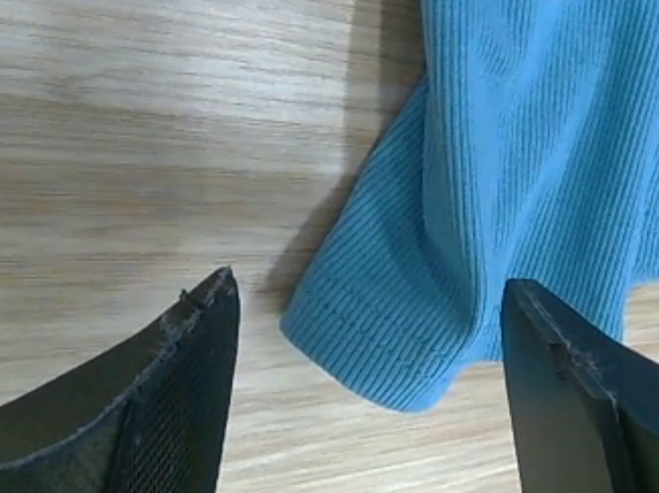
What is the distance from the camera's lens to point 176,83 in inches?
6.01

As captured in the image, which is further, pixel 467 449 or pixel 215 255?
pixel 467 449

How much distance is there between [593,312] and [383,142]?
7.3 centimetres

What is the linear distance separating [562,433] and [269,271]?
0.280 ft

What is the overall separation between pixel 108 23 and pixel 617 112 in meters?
0.123

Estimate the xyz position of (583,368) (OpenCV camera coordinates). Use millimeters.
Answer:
(32, 15, 99)

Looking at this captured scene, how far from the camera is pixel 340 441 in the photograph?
0.201 m

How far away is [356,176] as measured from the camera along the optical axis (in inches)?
7.06

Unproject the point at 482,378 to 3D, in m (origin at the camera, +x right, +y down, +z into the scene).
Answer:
(0.042, 0.037, 0.220)

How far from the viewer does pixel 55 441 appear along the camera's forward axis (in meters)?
0.079

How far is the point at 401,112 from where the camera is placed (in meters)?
0.178

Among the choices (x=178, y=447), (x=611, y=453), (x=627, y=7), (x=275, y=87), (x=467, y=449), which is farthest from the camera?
(x=467, y=449)

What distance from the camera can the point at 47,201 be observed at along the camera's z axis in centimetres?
14.8

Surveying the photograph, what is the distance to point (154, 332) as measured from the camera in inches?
4.70

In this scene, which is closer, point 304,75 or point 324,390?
point 304,75

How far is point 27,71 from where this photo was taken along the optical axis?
0.457 feet

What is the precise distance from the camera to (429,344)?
177mm

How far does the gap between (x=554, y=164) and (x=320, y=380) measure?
7.8cm

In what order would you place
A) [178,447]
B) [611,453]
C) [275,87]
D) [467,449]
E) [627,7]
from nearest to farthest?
[611,453] → [178,447] → [275,87] → [627,7] → [467,449]

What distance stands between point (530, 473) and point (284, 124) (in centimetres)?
8.4

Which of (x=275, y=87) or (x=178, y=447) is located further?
(x=275, y=87)

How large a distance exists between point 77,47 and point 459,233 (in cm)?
8.5

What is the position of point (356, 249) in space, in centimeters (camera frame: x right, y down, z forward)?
(0.6, 0.1, 17.7)
